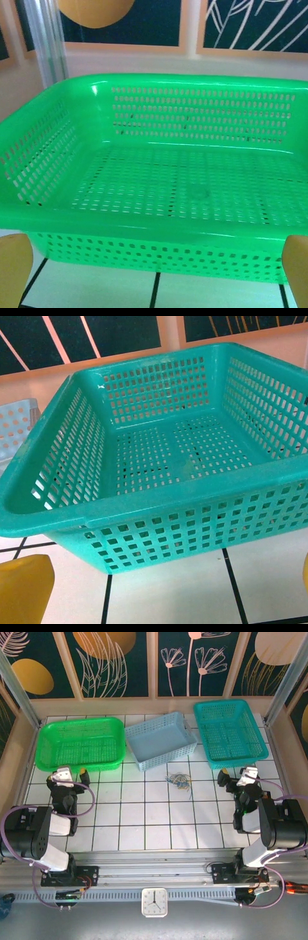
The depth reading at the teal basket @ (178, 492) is 127 mm.
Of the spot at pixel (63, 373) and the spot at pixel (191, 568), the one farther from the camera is the spot at pixel (63, 373).
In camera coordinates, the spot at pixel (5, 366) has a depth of 450 mm.
